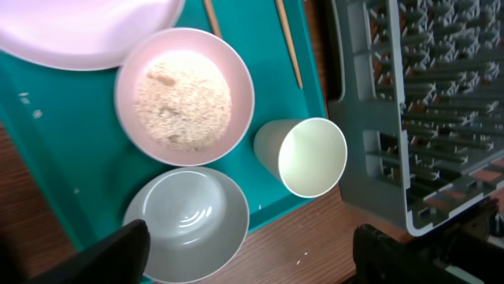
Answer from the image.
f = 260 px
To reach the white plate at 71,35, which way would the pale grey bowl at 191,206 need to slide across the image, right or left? left
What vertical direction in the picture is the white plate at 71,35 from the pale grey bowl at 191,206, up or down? up
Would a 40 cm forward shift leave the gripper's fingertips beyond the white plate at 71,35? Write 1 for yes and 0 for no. 1
